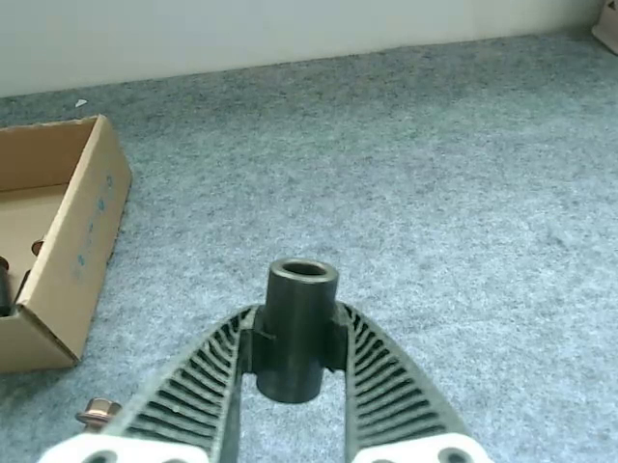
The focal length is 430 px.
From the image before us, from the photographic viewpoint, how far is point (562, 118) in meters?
0.338

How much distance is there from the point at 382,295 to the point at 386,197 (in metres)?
0.079

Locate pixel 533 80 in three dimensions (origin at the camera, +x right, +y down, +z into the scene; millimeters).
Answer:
(184, -130, 376)

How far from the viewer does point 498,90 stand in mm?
369

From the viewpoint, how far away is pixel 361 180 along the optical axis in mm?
304

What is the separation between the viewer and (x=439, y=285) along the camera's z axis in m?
0.242

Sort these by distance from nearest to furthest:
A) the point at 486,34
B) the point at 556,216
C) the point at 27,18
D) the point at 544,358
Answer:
the point at 544,358 < the point at 556,216 < the point at 27,18 < the point at 486,34

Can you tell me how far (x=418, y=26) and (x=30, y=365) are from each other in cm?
40.7

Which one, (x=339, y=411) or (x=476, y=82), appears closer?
(x=339, y=411)

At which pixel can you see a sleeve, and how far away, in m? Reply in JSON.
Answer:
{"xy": [300, 290], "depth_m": 0.106}

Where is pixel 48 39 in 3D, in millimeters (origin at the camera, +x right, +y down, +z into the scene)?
(-242, -172, 388)

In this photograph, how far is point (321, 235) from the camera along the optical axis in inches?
10.73

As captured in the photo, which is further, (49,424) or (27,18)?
(27,18)

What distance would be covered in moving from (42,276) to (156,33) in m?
0.282

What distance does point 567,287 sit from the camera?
0.235m

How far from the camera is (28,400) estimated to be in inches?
8.36

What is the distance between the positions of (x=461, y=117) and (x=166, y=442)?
0.330 metres

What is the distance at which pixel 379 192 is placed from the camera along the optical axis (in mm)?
295
